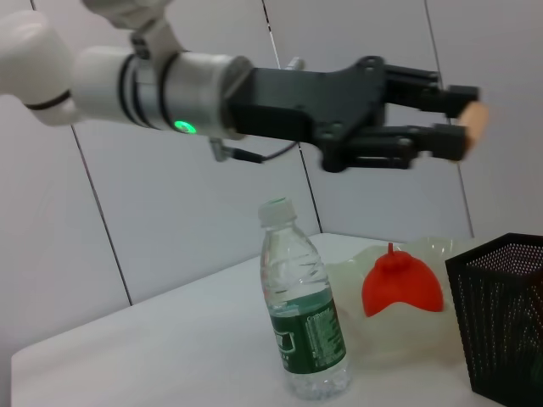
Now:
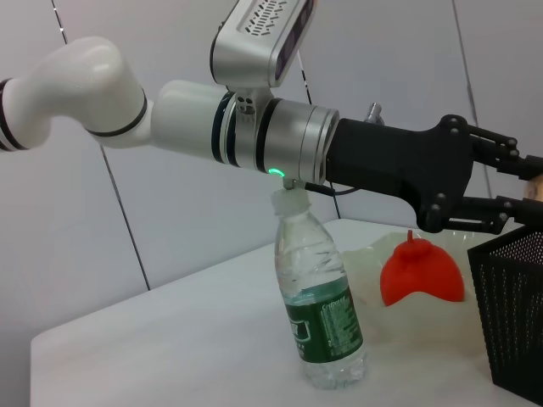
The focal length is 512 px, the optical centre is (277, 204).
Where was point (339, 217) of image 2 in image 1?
[322, 231]
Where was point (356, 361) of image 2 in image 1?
[340, 372]
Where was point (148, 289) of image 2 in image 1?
[131, 304]
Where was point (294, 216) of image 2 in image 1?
[280, 229]
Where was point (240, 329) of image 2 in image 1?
[224, 342]
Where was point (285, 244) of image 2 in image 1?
[271, 256]
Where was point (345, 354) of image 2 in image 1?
[329, 365]
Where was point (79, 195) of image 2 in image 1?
[61, 209]
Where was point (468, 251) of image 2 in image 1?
[446, 262]
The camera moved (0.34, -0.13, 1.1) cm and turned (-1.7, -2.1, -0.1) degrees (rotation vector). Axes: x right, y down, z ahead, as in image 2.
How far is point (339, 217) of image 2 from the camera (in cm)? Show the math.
Same point in image 1: (322, 231)
Lens distortion: small
With the camera's turn undone = (322, 231) rotated by (1.7, 2.1, 0.1) degrees = (341, 216)
Parallax in x = 341 − 339 = 2 px, too small to triangulate
Depth ≈ 105.5 cm
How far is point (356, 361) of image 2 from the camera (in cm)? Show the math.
Same point in image 1: (340, 372)
Lens distortion: small
With the camera's turn undone = (340, 372) rotated by (1.7, 2.1, 0.1) degrees = (358, 356)
Parallax in y = 356 − 361 = -5 px, too small to triangulate
Depth ≈ 44.0 cm
